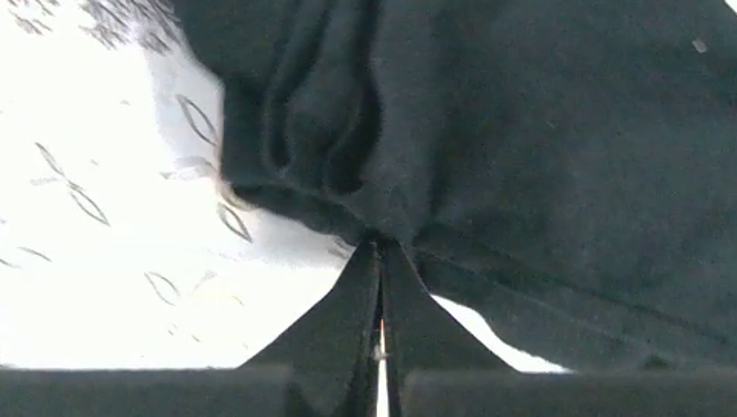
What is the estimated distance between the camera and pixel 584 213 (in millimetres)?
157

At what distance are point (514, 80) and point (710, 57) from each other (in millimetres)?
53

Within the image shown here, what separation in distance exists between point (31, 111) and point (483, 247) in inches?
3.99

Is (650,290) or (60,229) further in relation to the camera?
(650,290)

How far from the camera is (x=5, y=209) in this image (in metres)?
0.133

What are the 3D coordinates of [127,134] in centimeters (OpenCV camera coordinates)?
(-4.9, -1.5, 13.6)

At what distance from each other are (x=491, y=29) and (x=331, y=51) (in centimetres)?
3.7

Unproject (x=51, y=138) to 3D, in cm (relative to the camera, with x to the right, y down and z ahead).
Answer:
(-6.3, -1.4, 13.2)

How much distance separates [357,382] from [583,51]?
0.107 meters

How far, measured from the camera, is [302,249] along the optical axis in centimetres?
14.9

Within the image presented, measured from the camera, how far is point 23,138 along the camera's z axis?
0.131 m

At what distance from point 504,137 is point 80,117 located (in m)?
0.091

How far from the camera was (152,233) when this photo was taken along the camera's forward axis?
0.461ft

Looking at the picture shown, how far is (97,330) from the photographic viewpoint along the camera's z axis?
0.464ft

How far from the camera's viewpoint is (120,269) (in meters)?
0.140

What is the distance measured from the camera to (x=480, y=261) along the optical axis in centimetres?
15.8

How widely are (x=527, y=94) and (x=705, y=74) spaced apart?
48 millimetres

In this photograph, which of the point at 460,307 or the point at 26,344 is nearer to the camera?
the point at 26,344

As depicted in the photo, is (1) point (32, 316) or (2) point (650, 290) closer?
(1) point (32, 316)

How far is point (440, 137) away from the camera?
149 mm

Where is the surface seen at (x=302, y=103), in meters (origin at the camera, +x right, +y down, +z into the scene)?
(-0.014, -0.023, 0.140)
